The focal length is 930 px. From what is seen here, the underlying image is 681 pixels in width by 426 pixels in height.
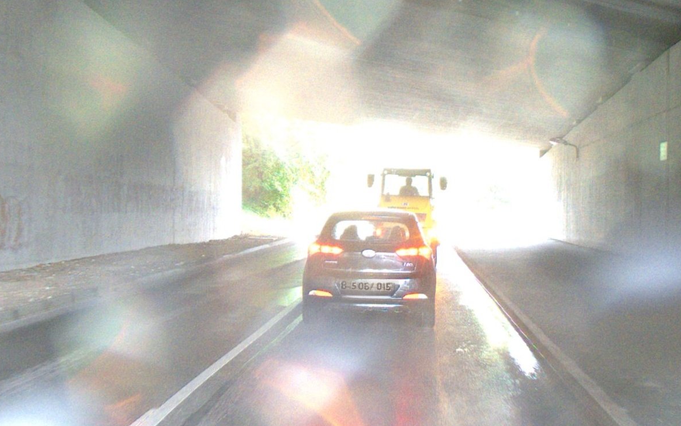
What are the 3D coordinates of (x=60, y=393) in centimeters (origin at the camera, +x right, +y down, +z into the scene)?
(-223, 137, 756)

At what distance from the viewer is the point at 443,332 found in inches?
442

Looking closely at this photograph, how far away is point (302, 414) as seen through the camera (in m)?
11.1

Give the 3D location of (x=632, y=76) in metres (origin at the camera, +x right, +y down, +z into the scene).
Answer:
(8.75, -3.88, 27.43)

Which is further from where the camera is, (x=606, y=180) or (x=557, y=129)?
(x=557, y=129)

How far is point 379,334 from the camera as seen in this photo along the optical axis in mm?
11135

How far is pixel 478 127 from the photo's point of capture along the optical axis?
41027 mm

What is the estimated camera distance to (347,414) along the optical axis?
36.2 ft

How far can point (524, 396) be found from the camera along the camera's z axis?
7.64 meters

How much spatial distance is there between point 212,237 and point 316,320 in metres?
23.9

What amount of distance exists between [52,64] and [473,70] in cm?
1391

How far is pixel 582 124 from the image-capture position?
35.5 meters

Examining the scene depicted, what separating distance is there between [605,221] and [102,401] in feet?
86.2

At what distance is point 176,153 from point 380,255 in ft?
63.3

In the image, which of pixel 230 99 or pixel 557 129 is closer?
pixel 230 99

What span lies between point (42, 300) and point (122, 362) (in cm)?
491

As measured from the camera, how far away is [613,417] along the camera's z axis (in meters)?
6.38

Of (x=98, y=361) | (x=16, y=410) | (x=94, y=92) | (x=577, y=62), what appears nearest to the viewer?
(x=16, y=410)

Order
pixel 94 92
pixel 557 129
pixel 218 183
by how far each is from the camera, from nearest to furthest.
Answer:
1. pixel 94 92
2. pixel 218 183
3. pixel 557 129

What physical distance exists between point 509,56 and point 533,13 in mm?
3446

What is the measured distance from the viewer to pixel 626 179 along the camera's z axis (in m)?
28.1

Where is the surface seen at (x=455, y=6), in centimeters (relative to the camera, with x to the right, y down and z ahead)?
(279, -477, 2240)
